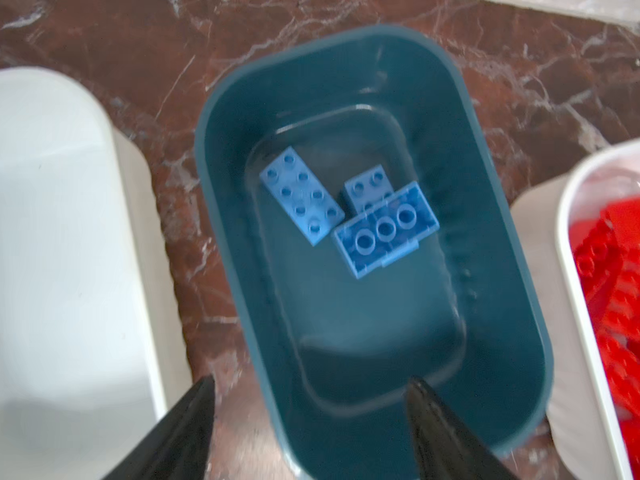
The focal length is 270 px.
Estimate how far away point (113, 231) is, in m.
0.209
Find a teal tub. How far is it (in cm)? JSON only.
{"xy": [363, 99], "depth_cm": 21.8}
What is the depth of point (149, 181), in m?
0.203
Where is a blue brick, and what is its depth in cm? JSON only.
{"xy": [291, 182], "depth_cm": 19.9}
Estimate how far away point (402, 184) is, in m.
0.220
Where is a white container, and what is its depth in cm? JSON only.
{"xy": [59, 371], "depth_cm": 20.3}
